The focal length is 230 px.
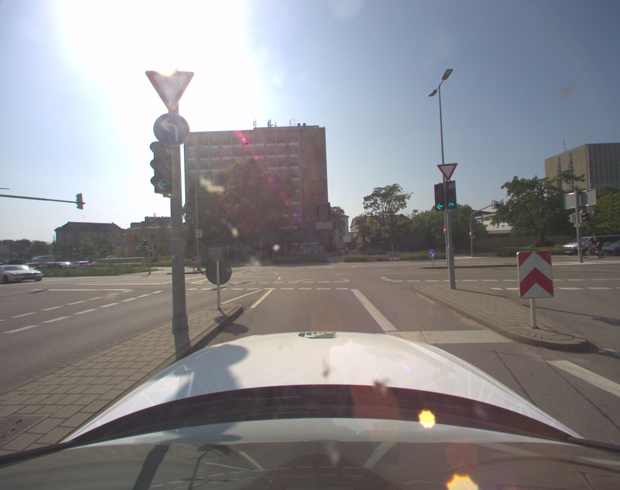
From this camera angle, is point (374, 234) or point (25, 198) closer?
point (25, 198)

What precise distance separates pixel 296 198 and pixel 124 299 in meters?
63.9

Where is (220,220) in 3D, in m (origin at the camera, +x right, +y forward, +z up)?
(-16.08, 39.70, 3.85)

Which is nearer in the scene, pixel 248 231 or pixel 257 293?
pixel 257 293

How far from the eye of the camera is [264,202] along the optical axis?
5234 centimetres

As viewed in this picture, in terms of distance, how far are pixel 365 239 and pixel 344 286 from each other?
62.3 metres

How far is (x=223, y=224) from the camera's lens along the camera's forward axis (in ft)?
129

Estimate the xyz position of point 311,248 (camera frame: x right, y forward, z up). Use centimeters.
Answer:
(-48, 4137, -91)

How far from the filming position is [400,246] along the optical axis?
48.6m

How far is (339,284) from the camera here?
9.29 m

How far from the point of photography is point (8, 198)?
45.1 feet

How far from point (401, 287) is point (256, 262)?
3255 cm

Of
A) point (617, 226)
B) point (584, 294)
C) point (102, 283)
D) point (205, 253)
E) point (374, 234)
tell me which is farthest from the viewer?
point (374, 234)

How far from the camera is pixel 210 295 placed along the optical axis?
8040 millimetres

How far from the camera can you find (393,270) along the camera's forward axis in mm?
14932

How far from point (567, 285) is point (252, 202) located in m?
49.3

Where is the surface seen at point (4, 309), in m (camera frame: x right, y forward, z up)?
(-10.31, 7.72, -2.16)

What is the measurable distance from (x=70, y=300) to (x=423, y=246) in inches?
1833

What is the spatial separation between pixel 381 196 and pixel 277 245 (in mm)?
29422

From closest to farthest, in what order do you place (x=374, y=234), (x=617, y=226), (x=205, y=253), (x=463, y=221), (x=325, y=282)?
(x=325, y=282) → (x=463, y=221) → (x=617, y=226) → (x=205, y=253) → (x=374, y=234)

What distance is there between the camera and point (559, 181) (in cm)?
3500

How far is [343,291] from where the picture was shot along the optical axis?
773cm

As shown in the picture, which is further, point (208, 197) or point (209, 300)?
point (208, 197)
